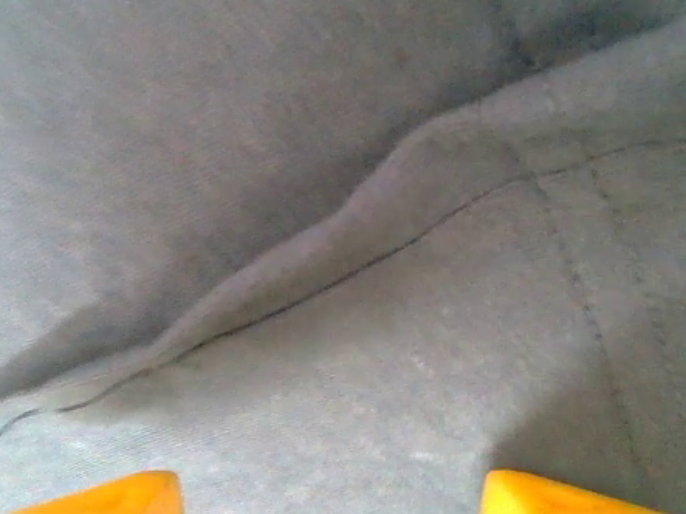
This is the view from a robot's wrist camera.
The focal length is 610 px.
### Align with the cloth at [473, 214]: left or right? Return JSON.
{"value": "right"}

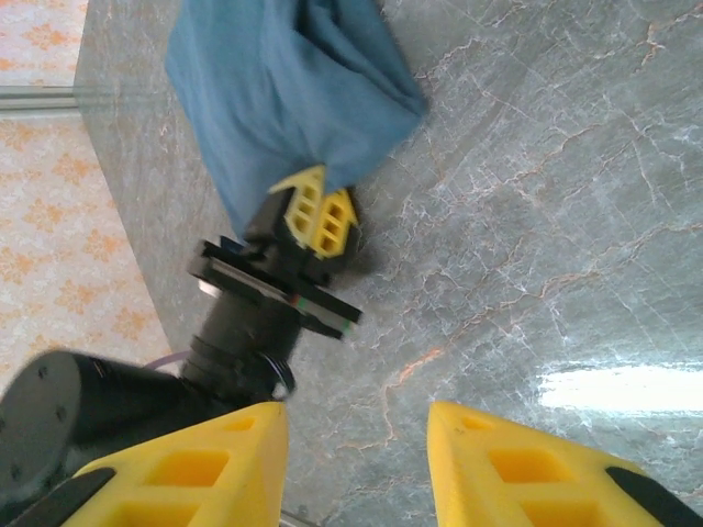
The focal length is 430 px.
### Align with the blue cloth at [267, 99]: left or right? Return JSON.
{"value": "left"}

